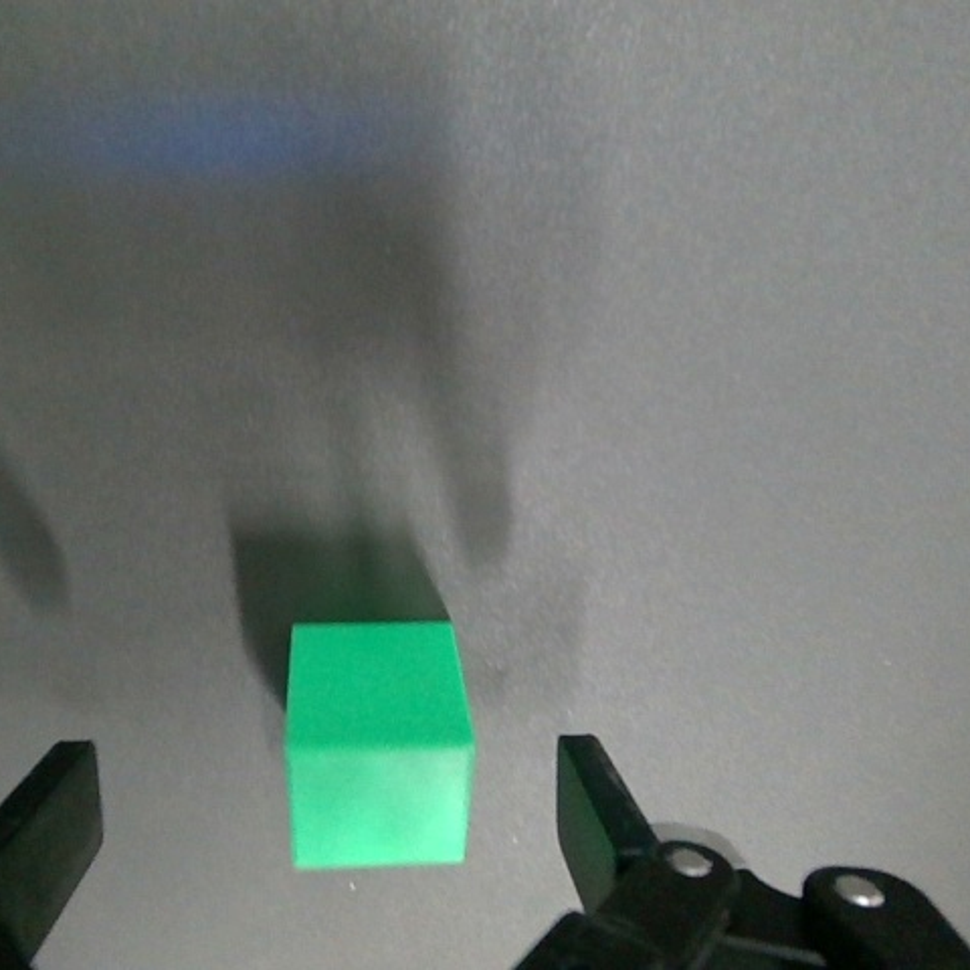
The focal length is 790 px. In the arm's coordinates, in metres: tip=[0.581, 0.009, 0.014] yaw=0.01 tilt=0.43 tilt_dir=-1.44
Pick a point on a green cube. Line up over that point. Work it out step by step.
Green cube: at (380, 748)
Going straight down, the gripper lands at: (330, 789)
Offset right in the image: about 0.010 m
Offset up in the image: about 0.025 m
Image right, in the arm's axes = (cos(yaw), sin(yaw)) = (cos(0.01), sin(0.01)) = (1.000, 0.010)
Image up, in the arm's axes = (-sin(yaw), cos(yaw)) = (-0.010, 1.000)
Move = offset right * image right + offset up * image up = 0.010 * (1.000, 0.010) + 0.025 * (-0.010, 1.000) = (0.010, 0.025) m
Target = tip + move = (0.581, 0.009) + (0.010, 0.025) = (0.591, 0.034) m
Distance to move = sqrt(0.010^2 + 0.025^2) = 0.027 m
Lined up before moving (within 0.02 m)? 0.027 >= 0.02, so no
